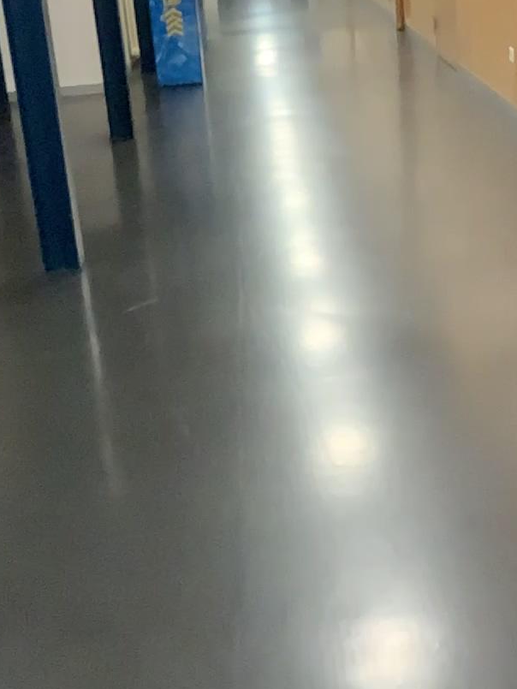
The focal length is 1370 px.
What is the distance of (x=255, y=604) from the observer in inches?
112

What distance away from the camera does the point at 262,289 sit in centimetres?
496

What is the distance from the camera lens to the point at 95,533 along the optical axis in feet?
10.6

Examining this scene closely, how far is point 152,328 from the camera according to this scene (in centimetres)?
466

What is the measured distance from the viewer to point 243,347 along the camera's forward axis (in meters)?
4.40

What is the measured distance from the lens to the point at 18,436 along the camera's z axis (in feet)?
12.6

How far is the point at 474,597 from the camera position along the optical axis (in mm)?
2787
